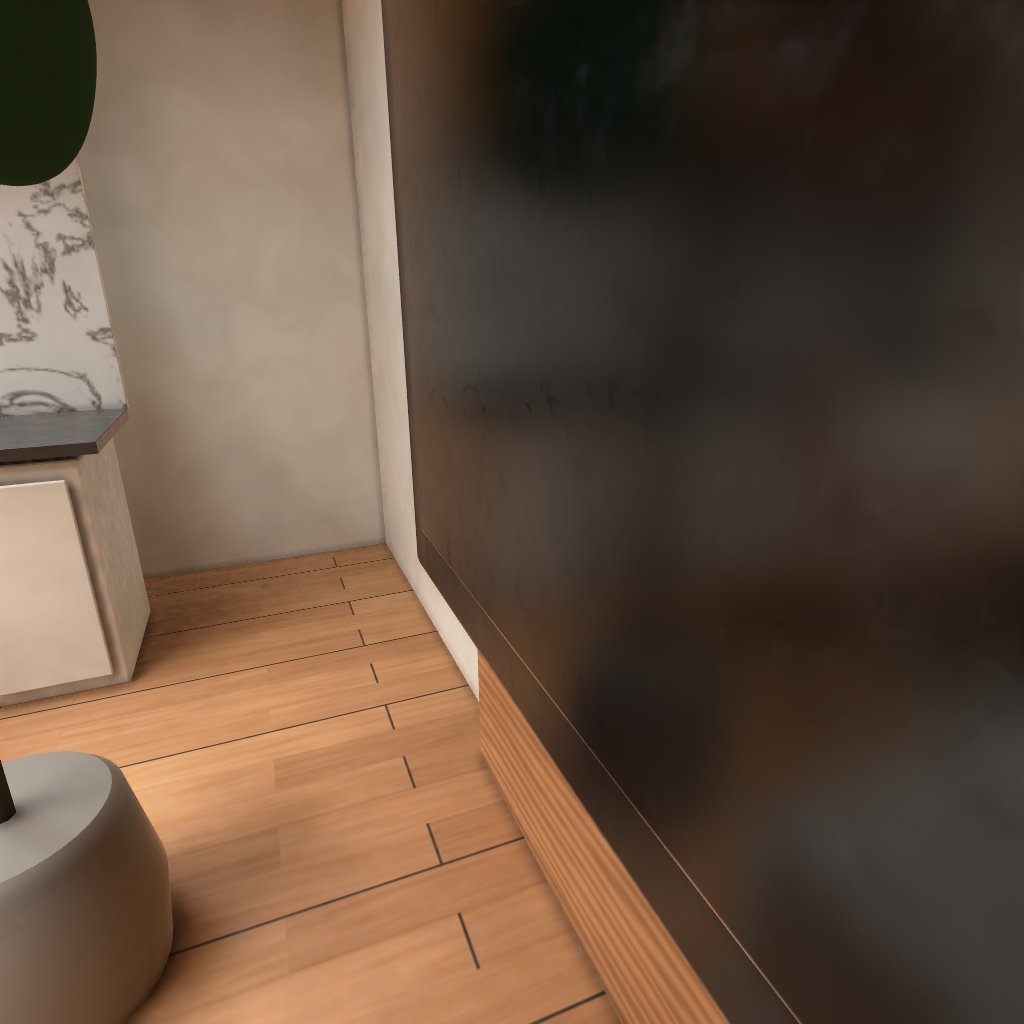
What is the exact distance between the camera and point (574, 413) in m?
0.374

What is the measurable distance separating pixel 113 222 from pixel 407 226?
2.758m

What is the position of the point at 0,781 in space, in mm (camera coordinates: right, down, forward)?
(-929, 490, 1174)

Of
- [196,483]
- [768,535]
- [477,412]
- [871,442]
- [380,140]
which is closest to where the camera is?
[871,442]

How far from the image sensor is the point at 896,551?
192 millimetres

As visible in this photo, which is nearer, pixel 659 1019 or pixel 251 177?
pixel 659 1019

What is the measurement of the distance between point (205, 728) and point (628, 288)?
223.3cm

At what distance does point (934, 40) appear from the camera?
16.3cm

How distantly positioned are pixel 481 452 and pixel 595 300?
0.744 ft

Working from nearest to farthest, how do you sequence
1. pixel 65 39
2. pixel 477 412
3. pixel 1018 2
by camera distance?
pixel 1018 2
pixel 477 412
pixel 65 39

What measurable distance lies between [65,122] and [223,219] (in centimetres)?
202.4

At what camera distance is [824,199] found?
7.82 inches

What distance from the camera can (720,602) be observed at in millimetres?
272

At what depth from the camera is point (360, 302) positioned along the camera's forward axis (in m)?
3.193

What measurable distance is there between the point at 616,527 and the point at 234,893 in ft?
5.373

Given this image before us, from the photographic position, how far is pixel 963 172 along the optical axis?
0.526ft

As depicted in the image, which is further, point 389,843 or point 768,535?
point 389,843

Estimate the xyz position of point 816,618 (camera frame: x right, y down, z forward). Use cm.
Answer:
(10.6, 3.7, 22.4)

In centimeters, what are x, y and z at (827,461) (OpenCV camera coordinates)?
(10.3, -1.6, 21.1)

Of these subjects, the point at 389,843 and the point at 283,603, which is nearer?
the point at 389,843

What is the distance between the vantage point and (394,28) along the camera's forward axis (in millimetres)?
618

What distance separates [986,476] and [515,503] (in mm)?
340

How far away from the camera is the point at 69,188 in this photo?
234.2 cm
